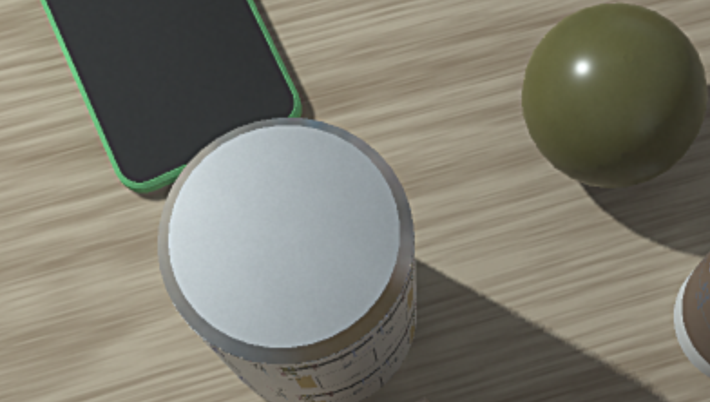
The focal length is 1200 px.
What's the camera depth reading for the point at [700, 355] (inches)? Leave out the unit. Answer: 16.6
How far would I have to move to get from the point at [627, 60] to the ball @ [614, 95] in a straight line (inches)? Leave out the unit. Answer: 0.5
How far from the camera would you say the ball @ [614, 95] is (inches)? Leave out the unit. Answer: 15.7
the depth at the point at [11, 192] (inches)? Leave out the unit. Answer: 18.5
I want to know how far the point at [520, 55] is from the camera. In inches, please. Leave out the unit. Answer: 18.7
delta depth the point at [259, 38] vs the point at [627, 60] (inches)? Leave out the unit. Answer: 2.9
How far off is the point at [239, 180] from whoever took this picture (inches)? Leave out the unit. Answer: 13.8
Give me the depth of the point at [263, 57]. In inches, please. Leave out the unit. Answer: 18.6
